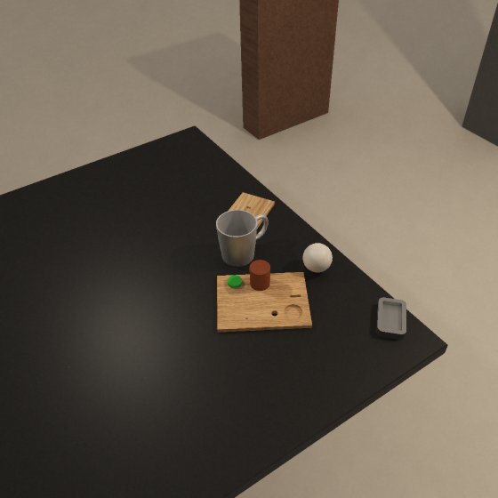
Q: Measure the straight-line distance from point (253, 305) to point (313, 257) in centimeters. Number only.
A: 16.2
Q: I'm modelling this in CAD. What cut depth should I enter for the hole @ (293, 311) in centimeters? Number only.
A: 0.7
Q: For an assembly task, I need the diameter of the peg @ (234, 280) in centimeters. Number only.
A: 3.1
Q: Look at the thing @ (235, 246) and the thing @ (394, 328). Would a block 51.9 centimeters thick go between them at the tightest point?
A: No
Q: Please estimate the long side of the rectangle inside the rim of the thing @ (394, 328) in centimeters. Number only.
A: 7.0
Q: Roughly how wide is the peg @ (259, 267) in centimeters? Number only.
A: 4.2
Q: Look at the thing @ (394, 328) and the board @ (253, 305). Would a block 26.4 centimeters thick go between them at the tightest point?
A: No
